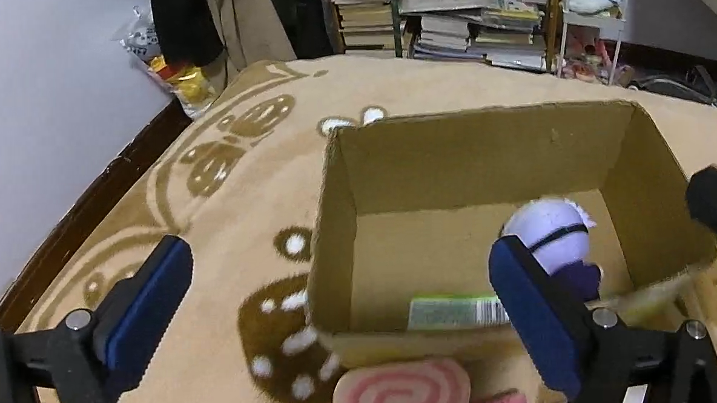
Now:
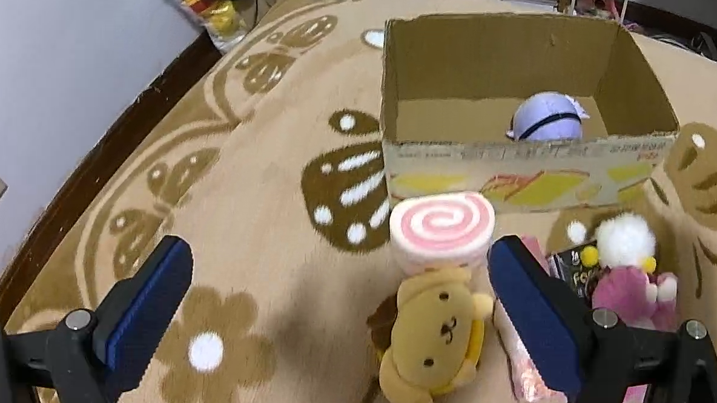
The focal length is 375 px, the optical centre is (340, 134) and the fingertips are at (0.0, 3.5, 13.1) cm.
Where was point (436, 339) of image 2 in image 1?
out of view
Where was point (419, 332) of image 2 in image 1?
out of view
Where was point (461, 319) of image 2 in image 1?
out of view
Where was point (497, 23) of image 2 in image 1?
[480, 121]
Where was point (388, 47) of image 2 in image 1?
[330, 169]
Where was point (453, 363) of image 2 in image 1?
out of view
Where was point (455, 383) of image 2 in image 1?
out of view
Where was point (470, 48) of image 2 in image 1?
[445, 155]
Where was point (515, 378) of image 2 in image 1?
out of view
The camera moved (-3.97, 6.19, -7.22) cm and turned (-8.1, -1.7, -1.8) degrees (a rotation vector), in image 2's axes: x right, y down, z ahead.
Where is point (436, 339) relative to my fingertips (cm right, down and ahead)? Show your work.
Match in image 1: out of view, so can't triangulate
Depth ≈ 21.0 cm
Right of the camera ≈ 6.2 cm
Down from the camera ≈ 13.3 cm
From the fingertips = (right, down, depth) - fingertips = (6.2, 13.3, 21.0) - (0.0, 3.5, 13.1) = (6.2, 9.8, 7.9) cm
If I closed now, would that point be between the fingertips? no
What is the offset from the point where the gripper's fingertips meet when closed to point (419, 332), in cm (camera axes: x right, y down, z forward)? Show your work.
Match in image 1: out of view, so can't triangulate
Depth ≈ 21.6 cm
Right of the camera ≈ 5.1 cm
Down from the camera ≈ 13.0 cm
From the fingertips = (right, down, depth) - fingertips = (5.1, 13.0, 21.6) - (0.0, 3.5, 13.1) = (5.1, 9.5, 8.5) cm
If I closed now, would that point be between the fingertips? no
